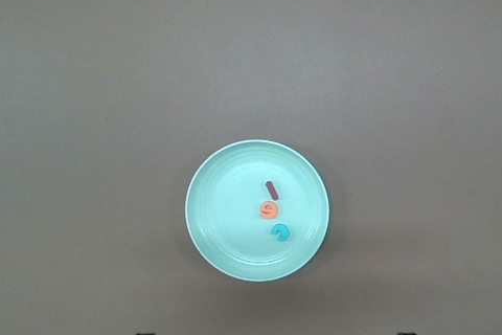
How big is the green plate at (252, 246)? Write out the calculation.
Actual span ≈ 19.6 cm
Edges: (185, 210), (328, 210)
Apparent span = 328 - 185 = 143 px
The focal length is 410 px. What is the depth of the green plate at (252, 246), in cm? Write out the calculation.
Distance from the camera = focal length × actual span / apparent span = 410 × 19.6 / 143 = 56.2 cm
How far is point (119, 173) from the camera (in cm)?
57.2
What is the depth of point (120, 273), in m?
0.588
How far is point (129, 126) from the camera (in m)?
0.564
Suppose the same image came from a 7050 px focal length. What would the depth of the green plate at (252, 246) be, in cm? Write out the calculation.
Distance from the camera = focal length × actual span / apparent span = 7050 × 19.6 / 143 = 966.3 cm
